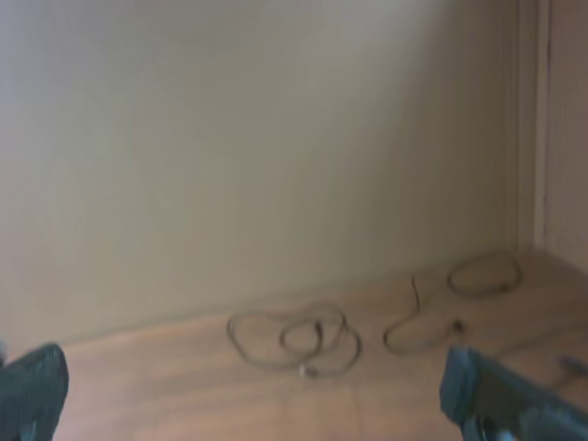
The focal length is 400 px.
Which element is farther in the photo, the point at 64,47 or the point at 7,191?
the point at 7,191

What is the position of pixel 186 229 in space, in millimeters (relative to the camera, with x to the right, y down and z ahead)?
(-228, 19, 826)

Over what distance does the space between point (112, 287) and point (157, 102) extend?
16.40 inches

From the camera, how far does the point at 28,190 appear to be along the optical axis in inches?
29.94

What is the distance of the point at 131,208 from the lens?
0.797 metres

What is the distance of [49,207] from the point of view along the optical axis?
777mm

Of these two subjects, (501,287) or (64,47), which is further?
(501,287)

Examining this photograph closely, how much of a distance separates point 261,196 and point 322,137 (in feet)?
0.559

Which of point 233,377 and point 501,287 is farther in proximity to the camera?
point 501,287

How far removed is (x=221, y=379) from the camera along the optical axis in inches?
26.83

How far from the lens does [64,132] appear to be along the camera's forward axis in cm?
73.3

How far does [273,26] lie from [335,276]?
52.6 cm

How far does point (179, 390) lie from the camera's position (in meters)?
0.672

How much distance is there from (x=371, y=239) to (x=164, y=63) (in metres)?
0.550

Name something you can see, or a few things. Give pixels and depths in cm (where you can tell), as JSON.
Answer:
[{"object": "plain wall", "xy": [179, 146], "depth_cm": 76.7}, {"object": "double-looped cable", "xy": [305, 366]}]

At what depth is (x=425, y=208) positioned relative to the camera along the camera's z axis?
2.852 ft

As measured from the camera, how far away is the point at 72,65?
0.696m

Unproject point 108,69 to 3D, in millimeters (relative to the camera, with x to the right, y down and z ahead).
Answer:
(-344, -281, 706)
